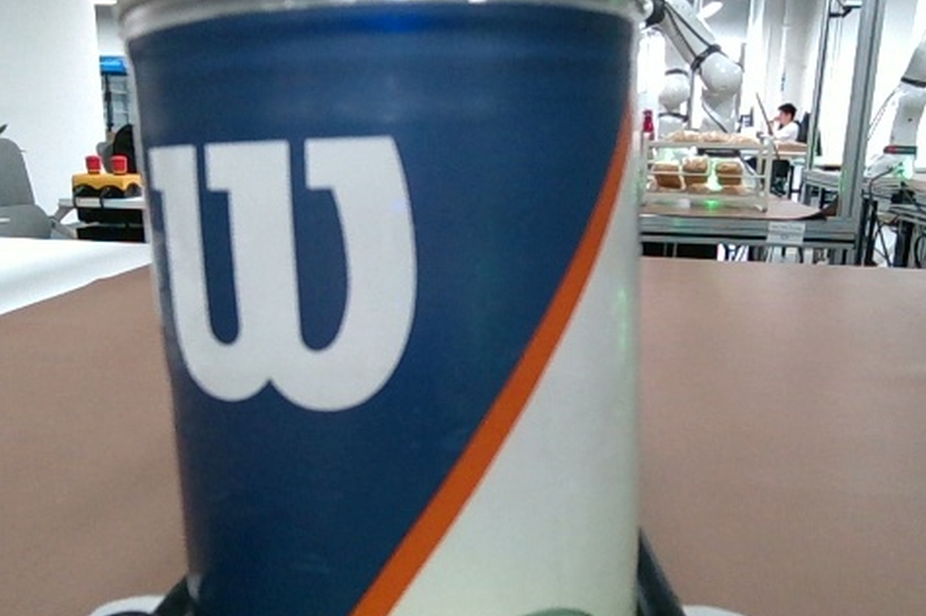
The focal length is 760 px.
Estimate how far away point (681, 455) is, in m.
0.465
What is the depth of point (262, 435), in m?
0.090
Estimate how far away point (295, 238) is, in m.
0.083
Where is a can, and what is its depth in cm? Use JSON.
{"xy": [388, 131], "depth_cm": 8.0}
